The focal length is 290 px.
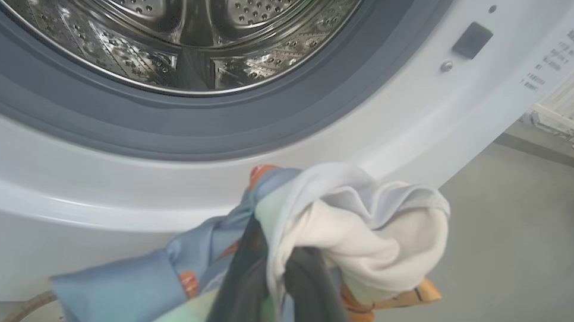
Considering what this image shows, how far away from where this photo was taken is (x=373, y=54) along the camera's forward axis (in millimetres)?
208

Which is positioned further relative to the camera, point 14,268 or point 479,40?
point 14,268

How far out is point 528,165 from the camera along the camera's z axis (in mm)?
1541

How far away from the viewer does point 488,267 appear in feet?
3.131

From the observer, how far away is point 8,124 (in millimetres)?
187

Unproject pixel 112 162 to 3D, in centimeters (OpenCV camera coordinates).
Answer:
(-13.5, 0.1, 22.2)

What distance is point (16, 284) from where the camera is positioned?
282 millimetres

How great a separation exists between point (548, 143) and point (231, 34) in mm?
1951

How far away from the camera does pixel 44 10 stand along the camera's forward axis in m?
0.374

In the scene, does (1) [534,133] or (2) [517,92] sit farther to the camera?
(1) [534,133]

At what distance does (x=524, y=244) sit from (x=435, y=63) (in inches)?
51.46

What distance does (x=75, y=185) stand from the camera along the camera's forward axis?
22.4 centimetres

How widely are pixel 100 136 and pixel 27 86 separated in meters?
0.051

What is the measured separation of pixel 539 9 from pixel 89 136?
32.5 centimetres

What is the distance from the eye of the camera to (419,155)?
27.1 centimetres

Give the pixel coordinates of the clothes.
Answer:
[380, 236]

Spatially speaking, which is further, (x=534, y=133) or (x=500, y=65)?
(x=534, y=133)

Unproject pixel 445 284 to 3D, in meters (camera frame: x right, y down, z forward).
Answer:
(0.459, 0.360, 0.816)
